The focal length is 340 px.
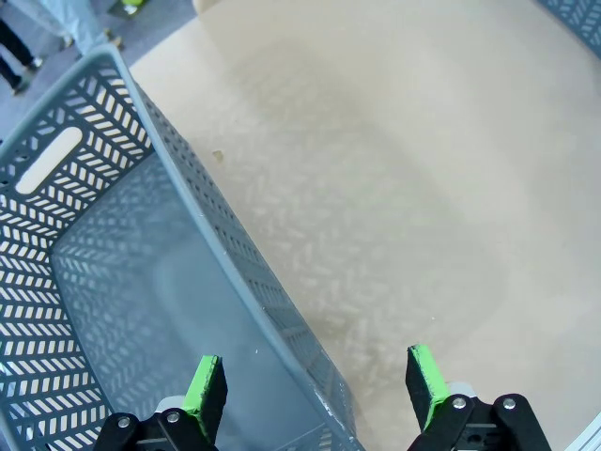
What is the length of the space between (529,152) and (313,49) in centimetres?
22.0

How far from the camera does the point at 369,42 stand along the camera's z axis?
0.950ft

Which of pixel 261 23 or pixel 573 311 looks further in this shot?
pixel 261 23

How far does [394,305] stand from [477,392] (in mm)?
97

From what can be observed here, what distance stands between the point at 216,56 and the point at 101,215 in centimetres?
19.8

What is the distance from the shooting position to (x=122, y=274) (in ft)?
0.909

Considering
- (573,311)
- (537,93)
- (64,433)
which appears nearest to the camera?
(64,433)

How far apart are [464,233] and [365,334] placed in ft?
0.350

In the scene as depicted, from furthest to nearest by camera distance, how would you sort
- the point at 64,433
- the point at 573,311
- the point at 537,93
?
the point at 537,93 → the point at 573,311 → the point at 64,433

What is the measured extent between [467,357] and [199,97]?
328 millimetres

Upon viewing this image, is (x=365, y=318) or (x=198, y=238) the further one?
(x=198, y=238)

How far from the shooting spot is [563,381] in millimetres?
197

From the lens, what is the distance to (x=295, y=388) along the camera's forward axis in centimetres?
23.4

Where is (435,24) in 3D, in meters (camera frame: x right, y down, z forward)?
(0.136, -0.205, 0.283)

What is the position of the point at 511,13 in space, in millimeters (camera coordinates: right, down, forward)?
(235, -239, 272)

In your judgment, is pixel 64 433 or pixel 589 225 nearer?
pixel 64 433

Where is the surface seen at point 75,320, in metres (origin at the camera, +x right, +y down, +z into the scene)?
(-0.221, 0.091, 0.277)

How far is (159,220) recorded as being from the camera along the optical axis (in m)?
0.281

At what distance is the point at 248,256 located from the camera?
0.199m

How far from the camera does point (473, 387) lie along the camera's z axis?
213 mm

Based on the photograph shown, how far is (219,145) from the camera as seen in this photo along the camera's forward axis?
0.957ft

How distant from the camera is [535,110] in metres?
0.247

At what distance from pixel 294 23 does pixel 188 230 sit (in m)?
0.235
